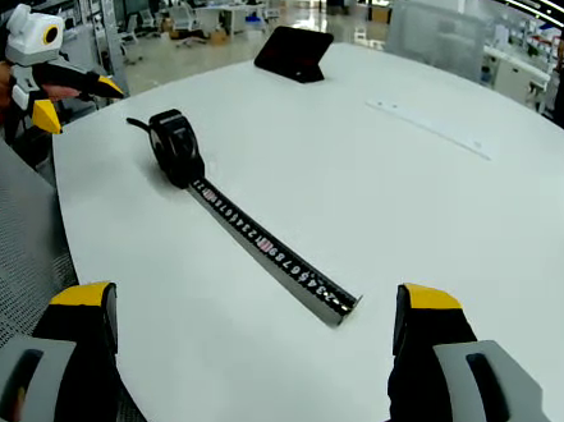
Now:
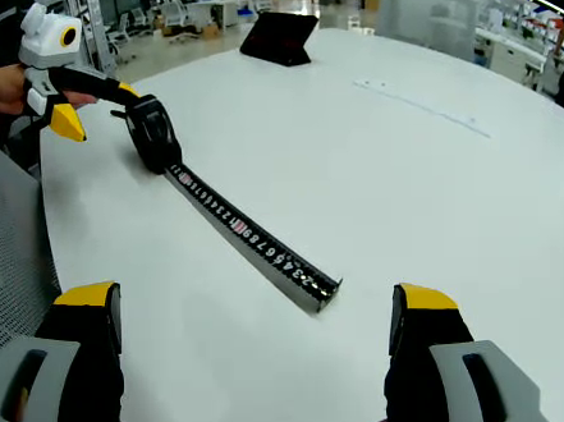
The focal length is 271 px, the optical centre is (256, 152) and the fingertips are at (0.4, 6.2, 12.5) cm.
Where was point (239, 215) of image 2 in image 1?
[265, 234]
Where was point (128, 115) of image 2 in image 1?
[152, 129]
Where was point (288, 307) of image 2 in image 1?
[311, 321]
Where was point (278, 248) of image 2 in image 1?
[302, 267]
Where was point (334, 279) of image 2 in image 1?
[354, 295]
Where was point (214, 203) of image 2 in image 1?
[239, 221]
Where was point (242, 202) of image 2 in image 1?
[266, 221]
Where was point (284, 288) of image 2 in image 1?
[308, 303]
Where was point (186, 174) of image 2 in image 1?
[210, 190]
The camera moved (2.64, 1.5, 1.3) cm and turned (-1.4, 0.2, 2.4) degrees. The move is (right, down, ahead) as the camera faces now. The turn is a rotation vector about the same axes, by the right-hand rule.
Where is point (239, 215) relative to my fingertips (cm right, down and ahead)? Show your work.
Same point in image 1: (265, 234)
Lens distortion: small
Without the rotation = (265, 234) rotated by (1.4, -0.2, -2.4) degrees = (267, 226)
Shift in x = 267 - 239 = 28 px
Pixels from centre = 267 - 256 = 11 px
Depth = (focal length × move right - pixels from centre × move ahead) / shift = (271 × 2.64 - 11 × 1.3) / 28 = (715.44 - 14.3) / 28 = 701.14 / 28 = 25.0 cm
Right of the camera = (x - centre x) × depth / focal length = (239 - 256) × 25.0 / 271 = -1.6 cm
Down from the camera = (y - centre y) × depth / focal length = (215 - 152) × 25.0 / 271 = 5.8 cm
Offset = (right, down, depth) - fingertips = (-1.6, 5.8, 25.0) - (0.4, 6.2, 12.5) = (-2.0, -0.4, 12.5) cm
If I closed now, would that point be between the fingertips? no
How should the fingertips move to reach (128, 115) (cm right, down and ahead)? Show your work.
Same point in image 1: (152, 129)
Lens distortion: too large to triangulate
Depth ≈ 30.6 cm
Right of the camera ≈ -15.8 cm
Down from the camera ≈ -4.5 cm
Offset = (right, down, depth) - fingertips = (-15.8, -4.5, 30.6) - (0.4, 6.2, 12.5) = (-16.2, -10.7, 18.1) cm
If I closed now, would that point be between the fingertips? no
